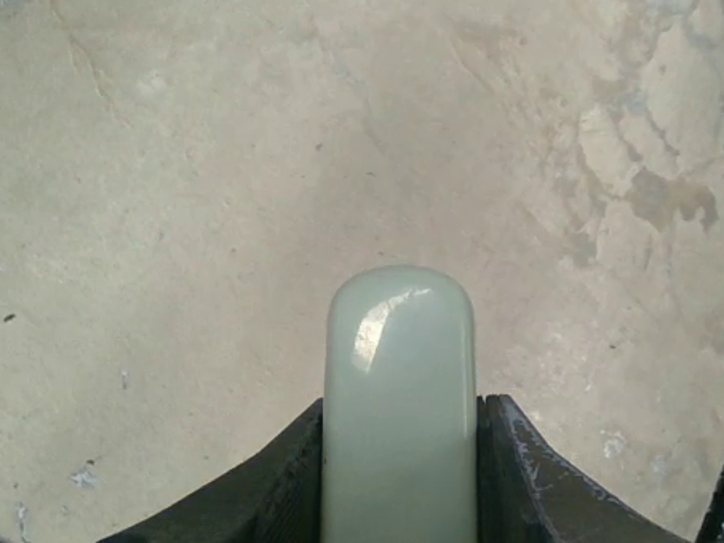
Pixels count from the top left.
Q: Let me check the distance from the point at (333, 372) to the point at (478, 411). (in cm)
A: About 2.8 cm.
Q: What's the z-distance of the point at (515, 400) from the camera (cm)?
A: About 28.0 cm.
Q: Distance, the point at (135, 363) to the point at (515, 400) (cm)?
A: About 14.8 cm.
Q: How far would I have to move to get from the point at (440, 152) to the point at (216, 510) in a straight line (cm)?
A: About 22.9 cm.
Q: 52 cm: is the point at (135, 363) farther than that from the camera?
A: Nope.
Q: What's the range from the camera to the point at (478, 411) (cm)?
A: About 12.6 cm.
